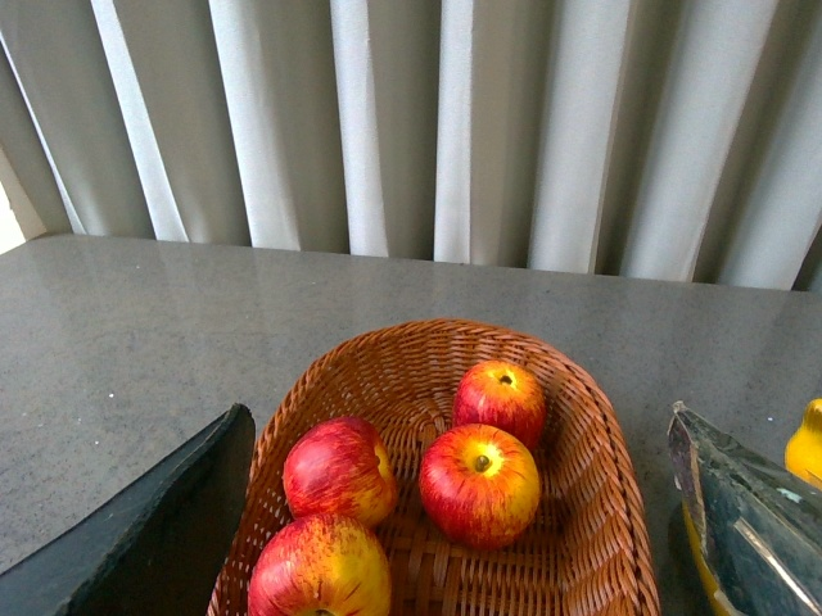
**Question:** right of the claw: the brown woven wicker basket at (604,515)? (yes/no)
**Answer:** yes

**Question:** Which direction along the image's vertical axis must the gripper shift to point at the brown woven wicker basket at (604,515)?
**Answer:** down

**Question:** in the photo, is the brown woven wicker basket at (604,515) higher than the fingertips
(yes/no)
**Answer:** no

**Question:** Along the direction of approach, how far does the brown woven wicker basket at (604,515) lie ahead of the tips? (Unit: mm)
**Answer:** 124 millimetres

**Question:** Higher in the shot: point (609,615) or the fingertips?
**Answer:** the fingertips

